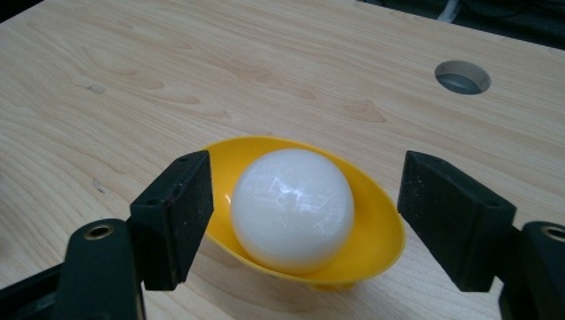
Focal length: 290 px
Which one is farther, camera-wise: the shallow yellow bowl at column 372, row 234 or the surface at column 408, row 28?
(1) the shallow yellow bowl at column 372, row 234
(2) the surface at column 408, row 28
2
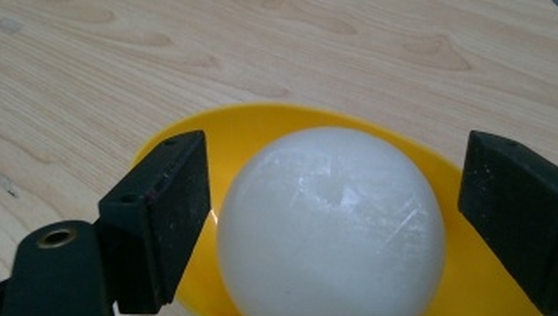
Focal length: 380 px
Which one is farther, camera-wise: the surface at column 16, row 151 or the small yellow bowl at column 284, row 120?
(1) the surface at column 16, row 151
(2) the small yellow bowl at column 284, row 120
1
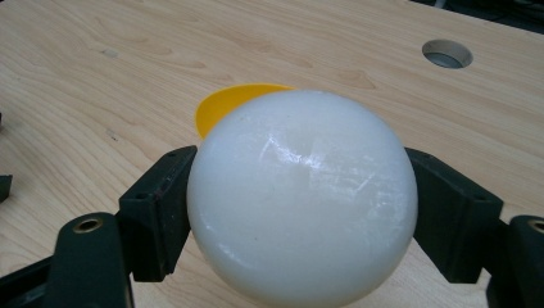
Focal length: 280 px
Which one is farther, camera-wise: the surface at column 303, row 112 or the surface at column 107, row 155?
(1) the surface at column 107, row 155
(2) the surface at column 303, row 112
1
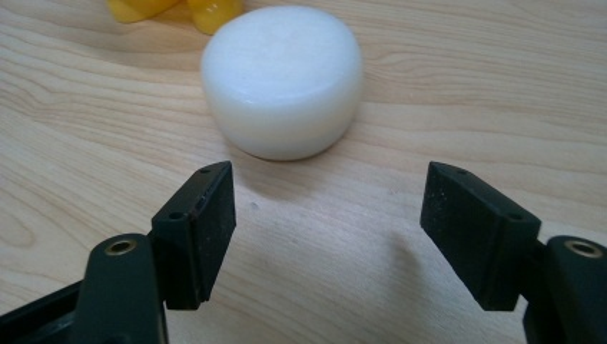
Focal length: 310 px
Which one is farther, camera-wise: the surface at column 584, row 252 or the white puck at column 282, row 79?
(1) the surface at column 584, row 252
(2) the white puck at column 282, row 79
2
